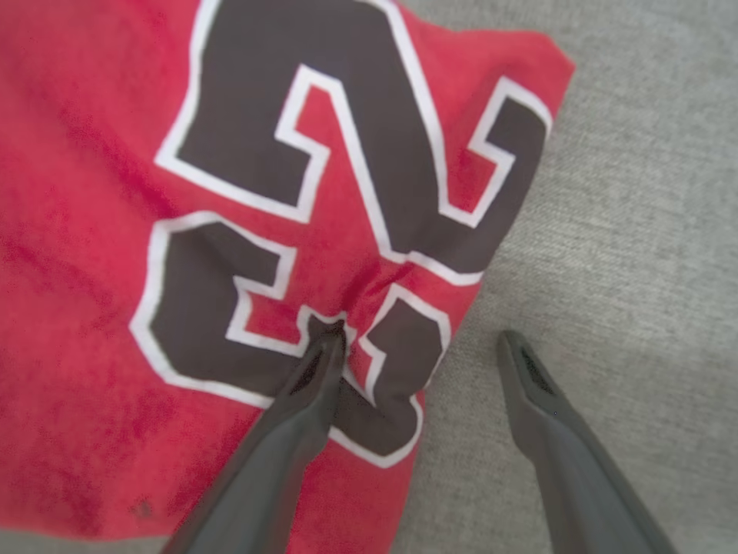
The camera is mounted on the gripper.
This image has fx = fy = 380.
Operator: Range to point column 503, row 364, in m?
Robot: 0.087 m
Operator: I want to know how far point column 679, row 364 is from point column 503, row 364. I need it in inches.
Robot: 1.7 in
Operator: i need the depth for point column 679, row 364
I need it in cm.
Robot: 8.2 cm
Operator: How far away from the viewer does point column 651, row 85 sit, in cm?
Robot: 8.1 cm
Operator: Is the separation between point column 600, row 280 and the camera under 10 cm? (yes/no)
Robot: yes
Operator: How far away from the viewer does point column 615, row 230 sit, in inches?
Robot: 3.3 in
